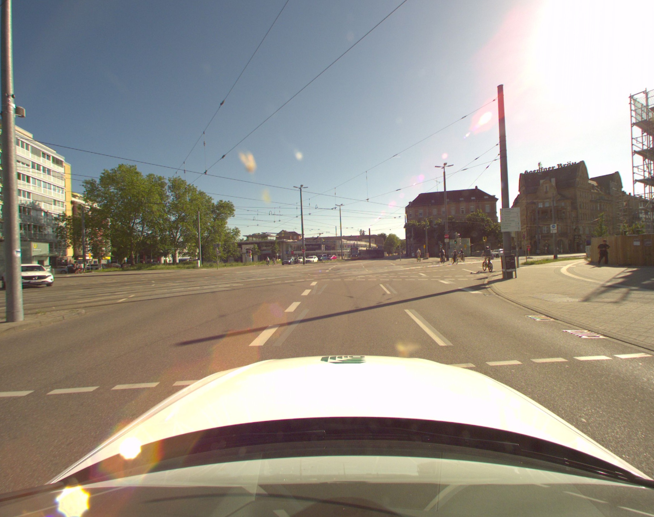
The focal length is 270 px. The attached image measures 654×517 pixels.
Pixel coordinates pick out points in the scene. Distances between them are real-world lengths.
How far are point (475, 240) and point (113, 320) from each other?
247 ft

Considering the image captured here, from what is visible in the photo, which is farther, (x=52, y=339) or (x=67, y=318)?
(x=67, y=318)

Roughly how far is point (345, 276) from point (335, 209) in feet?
26.5

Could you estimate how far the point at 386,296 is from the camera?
985cm

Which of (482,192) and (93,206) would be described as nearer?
(93,206)

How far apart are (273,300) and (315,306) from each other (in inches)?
83.0

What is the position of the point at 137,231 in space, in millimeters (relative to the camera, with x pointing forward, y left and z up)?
(51820, 35021, 4908)

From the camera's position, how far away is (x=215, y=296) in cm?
1089

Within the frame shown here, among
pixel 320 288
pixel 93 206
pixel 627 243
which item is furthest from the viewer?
pixel 93 206

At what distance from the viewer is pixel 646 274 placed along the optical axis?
1170cm

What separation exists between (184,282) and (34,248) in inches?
1122

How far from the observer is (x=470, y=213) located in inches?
2972

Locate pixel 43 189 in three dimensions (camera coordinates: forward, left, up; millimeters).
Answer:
(50970, 51049, 12369)

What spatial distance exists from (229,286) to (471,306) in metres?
11.3

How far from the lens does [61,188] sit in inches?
2182

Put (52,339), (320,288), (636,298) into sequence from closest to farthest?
1. (52,339)
2. (636,298)
3. (320,288)

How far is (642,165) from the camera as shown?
17.8 m

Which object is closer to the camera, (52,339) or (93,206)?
(52,339)

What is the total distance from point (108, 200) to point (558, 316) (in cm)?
6447

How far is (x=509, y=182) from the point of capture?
1412cm

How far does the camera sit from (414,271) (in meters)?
20.4

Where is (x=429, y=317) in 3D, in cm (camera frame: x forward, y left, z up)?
(658, -255, -144)

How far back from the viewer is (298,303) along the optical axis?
9.11 meters
